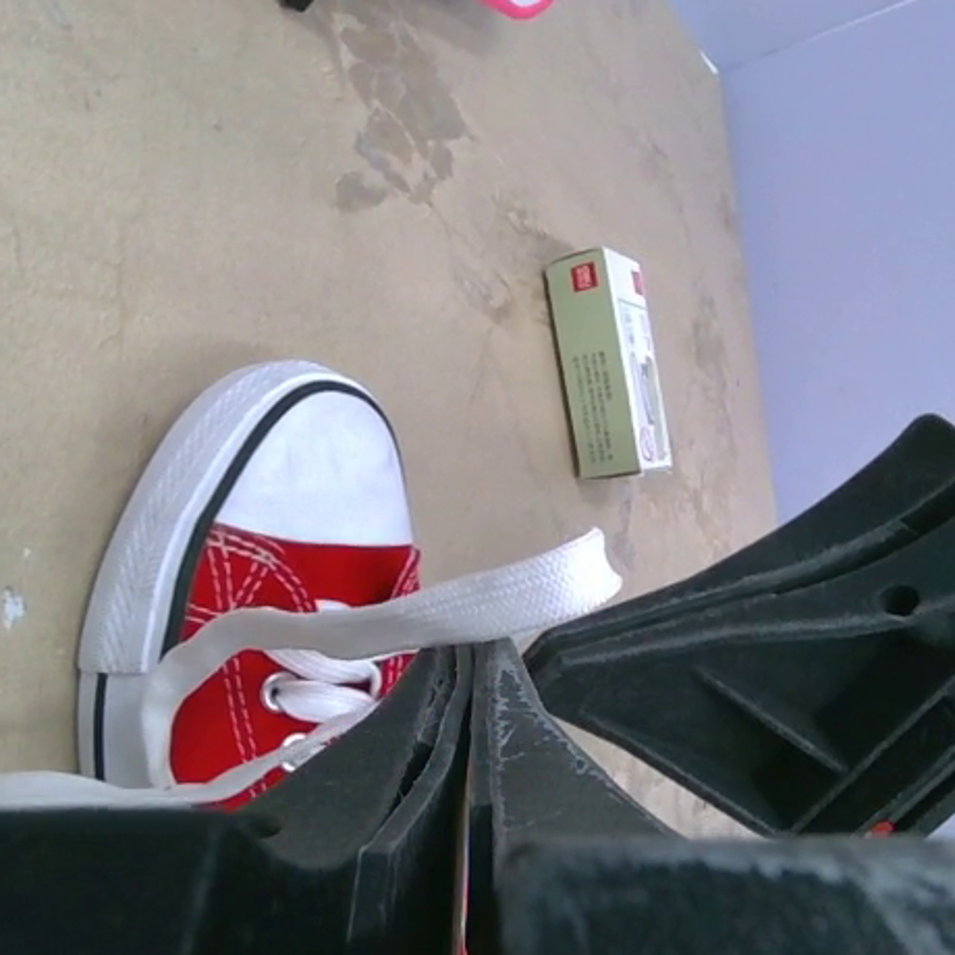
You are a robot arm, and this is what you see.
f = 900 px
**Question:** How wide is the small box from the gripper's point of view?
**Answer:** 0.049 metres

**Question:** How long does the small box measure from end to end?
**Answer:** 0.111 metres

